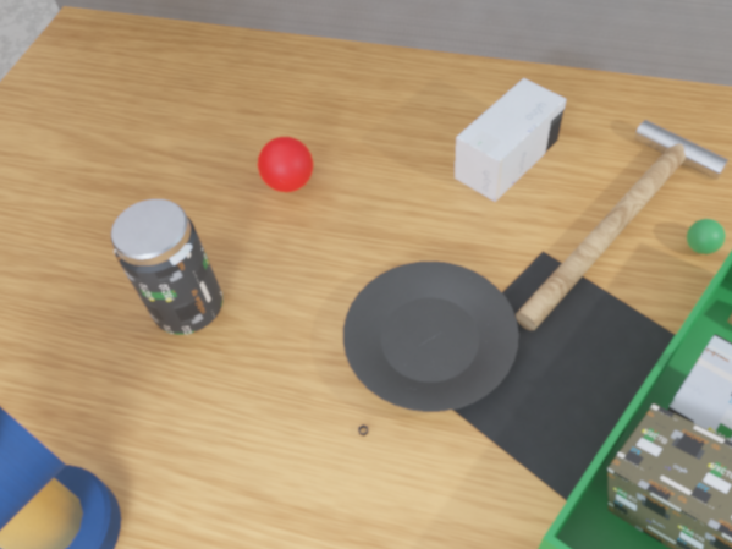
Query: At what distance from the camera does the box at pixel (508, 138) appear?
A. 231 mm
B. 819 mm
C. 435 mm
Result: B.
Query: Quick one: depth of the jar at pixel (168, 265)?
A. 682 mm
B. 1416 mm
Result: A.
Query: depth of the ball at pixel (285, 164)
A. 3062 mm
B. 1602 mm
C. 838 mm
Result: C.
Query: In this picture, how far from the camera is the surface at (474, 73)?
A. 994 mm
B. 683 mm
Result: A.
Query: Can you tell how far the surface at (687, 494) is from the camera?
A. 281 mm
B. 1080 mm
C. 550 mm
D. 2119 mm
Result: C.
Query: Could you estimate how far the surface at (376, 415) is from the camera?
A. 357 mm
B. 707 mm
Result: B.
